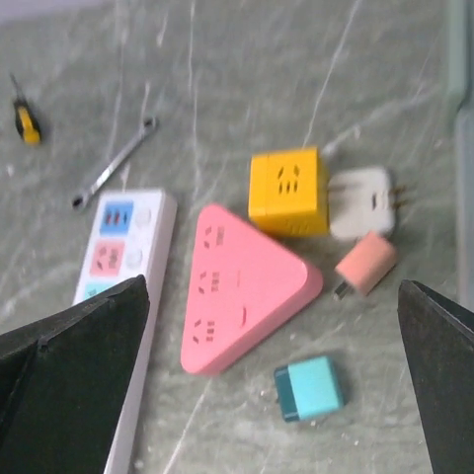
For the teal plug, is its width over 11 cm? (Y/N)

N

The teal plug — depth in centimetres?

32.2 cm

